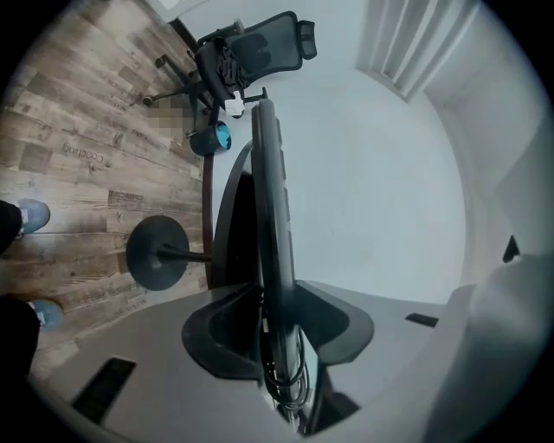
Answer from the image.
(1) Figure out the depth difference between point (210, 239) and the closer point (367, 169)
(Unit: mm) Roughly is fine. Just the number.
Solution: 188
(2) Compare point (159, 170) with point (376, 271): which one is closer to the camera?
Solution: point (159, 170)
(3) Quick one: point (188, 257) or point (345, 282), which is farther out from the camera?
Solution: point (345, 282)
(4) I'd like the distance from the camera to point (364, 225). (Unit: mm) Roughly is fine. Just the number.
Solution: 792
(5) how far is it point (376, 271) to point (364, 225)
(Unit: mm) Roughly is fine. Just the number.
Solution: 349
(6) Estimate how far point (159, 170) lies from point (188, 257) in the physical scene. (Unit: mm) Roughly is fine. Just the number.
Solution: 562
